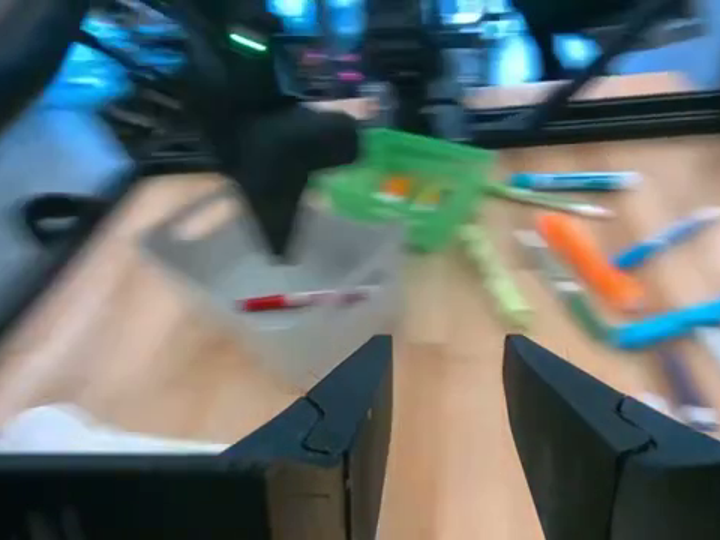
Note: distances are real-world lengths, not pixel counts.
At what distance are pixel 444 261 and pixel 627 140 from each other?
287mm

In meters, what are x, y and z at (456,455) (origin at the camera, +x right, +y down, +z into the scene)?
(0.061, 0.117, 0.300)

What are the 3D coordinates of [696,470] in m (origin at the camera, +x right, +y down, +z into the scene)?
(0.033, 0.020, 0.044)

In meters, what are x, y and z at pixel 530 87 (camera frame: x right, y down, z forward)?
(0.238, -0.255, 0.660)

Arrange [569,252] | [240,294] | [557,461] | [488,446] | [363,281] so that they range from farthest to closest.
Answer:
[240,294] → [569,252] → [363,281] → [488,446] → [557,461]

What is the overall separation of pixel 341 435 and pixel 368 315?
0.293 meters

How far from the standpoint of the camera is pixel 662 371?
31.1 centimetres

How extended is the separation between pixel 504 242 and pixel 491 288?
6.8 centimetres

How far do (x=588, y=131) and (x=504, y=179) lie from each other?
124 mm

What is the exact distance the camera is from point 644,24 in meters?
0.452

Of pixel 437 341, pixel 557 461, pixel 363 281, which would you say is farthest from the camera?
pixel 437 341

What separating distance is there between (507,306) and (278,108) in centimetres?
21.7

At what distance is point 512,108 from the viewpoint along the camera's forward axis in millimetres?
600

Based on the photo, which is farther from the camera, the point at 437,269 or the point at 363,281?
the point at 437,269

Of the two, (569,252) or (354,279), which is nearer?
(354,279)

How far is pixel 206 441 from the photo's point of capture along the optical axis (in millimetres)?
348

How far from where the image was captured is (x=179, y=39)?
0.270m

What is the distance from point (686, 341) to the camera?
0.323 meters

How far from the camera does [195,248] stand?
0.449 m

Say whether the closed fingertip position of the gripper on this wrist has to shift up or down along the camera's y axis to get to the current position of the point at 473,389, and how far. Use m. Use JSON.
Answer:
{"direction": "down", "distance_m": 0.063}

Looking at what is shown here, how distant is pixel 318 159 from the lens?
245mm

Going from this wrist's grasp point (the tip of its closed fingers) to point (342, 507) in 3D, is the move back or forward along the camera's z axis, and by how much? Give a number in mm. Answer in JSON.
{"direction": "back", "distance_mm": 48}

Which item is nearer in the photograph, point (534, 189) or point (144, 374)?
point (144, 374)

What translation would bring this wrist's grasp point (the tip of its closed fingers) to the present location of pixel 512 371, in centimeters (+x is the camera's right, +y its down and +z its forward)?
(1.0, 0.0, -1.2)

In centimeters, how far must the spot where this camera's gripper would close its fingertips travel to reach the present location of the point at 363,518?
4.3

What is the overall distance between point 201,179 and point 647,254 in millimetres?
528

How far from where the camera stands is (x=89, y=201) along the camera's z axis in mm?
596
